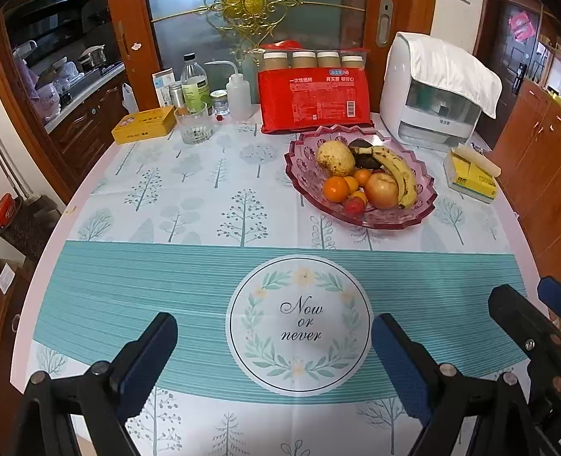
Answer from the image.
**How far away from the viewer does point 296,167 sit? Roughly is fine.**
43 cm

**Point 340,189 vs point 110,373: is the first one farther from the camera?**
yes

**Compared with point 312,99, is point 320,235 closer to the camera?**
yes

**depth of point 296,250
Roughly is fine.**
39 cm

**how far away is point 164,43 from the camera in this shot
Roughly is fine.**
55 cm

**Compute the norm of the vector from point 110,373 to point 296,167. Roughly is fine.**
41 cm

